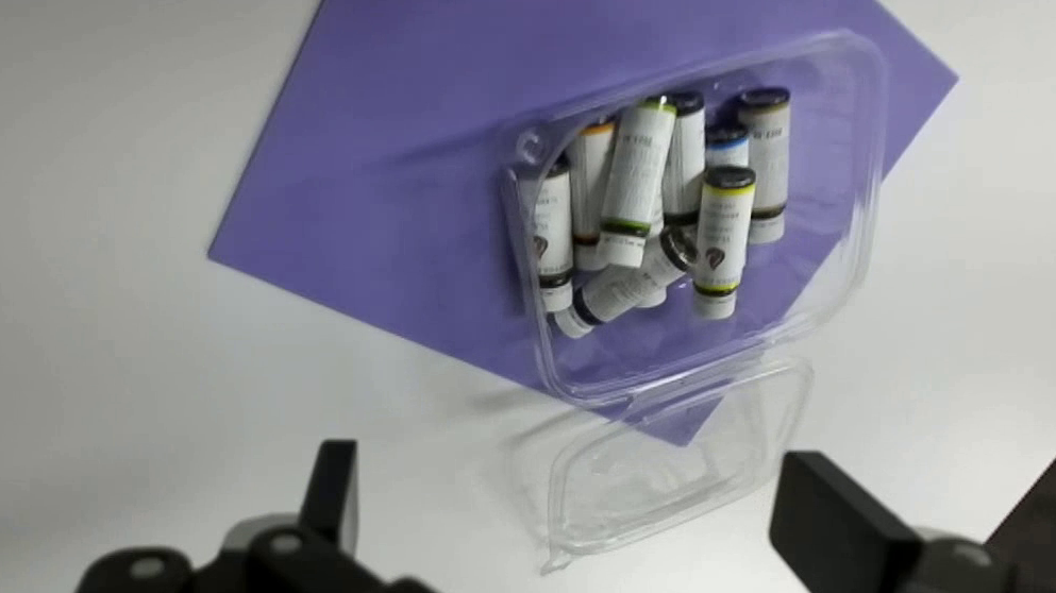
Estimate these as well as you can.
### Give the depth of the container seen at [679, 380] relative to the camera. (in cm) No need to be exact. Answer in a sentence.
The container seen at [679, 380] appears at a camera distance of 48 centimetres.

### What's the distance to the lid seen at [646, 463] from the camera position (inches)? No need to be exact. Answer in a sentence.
The lid seen at [646, 463] appears at a camera distance of 20 inches.

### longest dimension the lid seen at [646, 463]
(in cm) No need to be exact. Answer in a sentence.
Lengthwise, the lid seen at [646, 463] comes in at around 20 centimetres.

